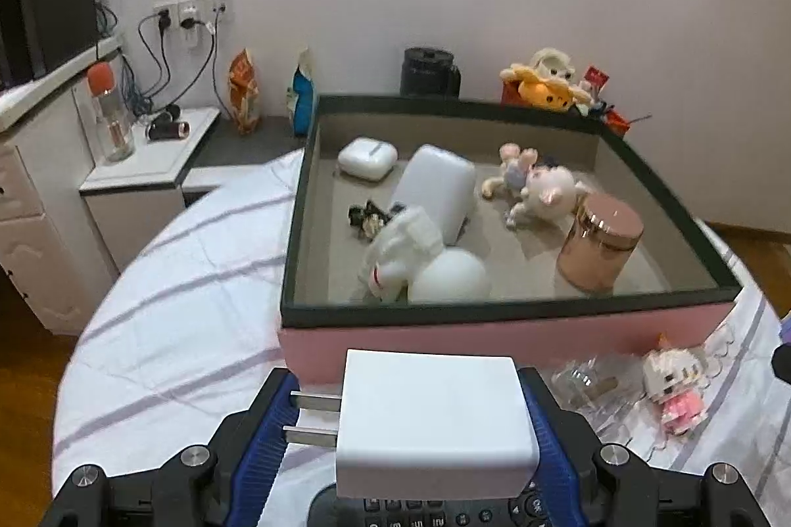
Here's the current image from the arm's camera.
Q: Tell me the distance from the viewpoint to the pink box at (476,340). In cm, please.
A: I'd estimate 18.4 centimeters.
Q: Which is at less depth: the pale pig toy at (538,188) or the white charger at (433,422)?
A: It's the white charger.
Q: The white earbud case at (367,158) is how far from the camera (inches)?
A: It's 12.3 inches away.
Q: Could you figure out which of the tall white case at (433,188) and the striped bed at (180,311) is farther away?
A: It would be the tall white case.
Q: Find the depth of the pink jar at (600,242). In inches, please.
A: I'd say 9.0 inches.
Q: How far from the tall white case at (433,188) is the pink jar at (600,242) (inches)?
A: Best guess: 4.4 inches.
